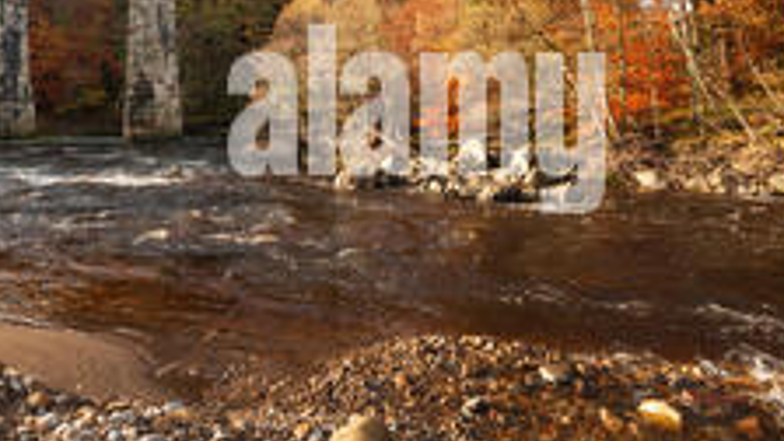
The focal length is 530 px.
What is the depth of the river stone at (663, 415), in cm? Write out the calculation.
Opposite edges: (638, 404), (683, 423)
True span ≈ 25.7 cm
Span in the image = √((683 − 638)² + (423 − 404)²) = 49 px
Depth = focal length × true span / span in the image = 530 × 25.7 / 49 = 278.0 cm
